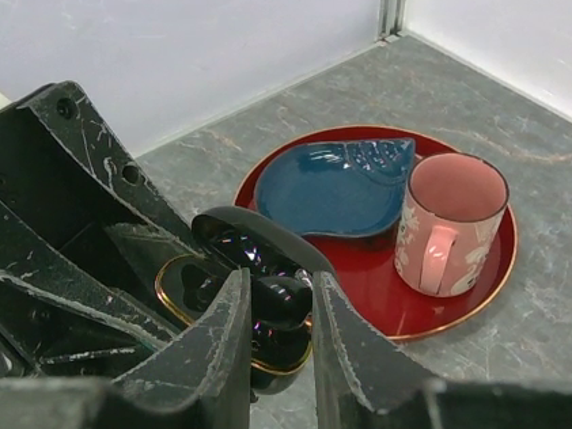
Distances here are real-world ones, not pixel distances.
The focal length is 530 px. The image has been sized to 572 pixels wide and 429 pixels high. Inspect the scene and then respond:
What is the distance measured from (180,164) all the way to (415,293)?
335mm

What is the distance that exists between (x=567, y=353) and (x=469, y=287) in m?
0.103

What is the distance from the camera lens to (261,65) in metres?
0.822

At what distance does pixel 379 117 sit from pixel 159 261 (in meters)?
0.576

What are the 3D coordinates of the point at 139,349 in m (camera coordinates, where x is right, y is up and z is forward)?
(-0.048, -0.044, 0.174)

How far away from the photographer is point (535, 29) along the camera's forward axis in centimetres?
71.6

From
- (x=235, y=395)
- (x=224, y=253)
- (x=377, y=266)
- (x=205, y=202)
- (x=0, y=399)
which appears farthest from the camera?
(x=205, y=202)

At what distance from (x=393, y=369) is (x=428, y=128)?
65.9 cm

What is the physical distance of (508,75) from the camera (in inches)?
30.41

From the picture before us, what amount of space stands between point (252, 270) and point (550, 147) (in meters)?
0.617

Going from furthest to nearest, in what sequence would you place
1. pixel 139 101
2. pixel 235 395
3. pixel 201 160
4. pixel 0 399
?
pixel 139 101, pixel 201 160, pixel 235 395, pixel 0 399

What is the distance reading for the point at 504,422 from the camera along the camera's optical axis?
0.106 feet

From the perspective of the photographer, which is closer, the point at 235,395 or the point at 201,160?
the point at 235,395

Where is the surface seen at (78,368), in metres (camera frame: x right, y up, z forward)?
(-0.074, -0.055, 0.189)

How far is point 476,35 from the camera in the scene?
79.8cm

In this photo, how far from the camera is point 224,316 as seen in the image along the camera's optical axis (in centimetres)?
10.9

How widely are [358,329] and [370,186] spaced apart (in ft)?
1.654

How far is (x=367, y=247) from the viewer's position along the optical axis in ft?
1.846

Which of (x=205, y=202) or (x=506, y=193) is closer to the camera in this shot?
(x=506, y=193)

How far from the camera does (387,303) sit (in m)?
0.517

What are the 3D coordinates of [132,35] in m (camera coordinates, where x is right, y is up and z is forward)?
(-0.193, 0.225, 0.667)

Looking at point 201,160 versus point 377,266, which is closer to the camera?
point 377,266

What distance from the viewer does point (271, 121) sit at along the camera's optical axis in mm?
729
